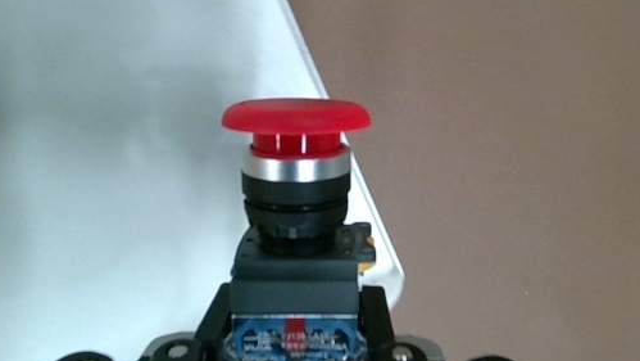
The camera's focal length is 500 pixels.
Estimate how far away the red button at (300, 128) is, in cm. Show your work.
Real size ≈ 3.9 cm
Edges: (227, 128), (364, 128)
Apparent size = 364 - 227 = 137 px
Depth = focal length * real size / apparent size = 500 * 3.9 / 137 = 14.2 cm
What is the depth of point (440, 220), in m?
0.419
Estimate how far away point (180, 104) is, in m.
0.267
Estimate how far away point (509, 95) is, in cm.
42.9
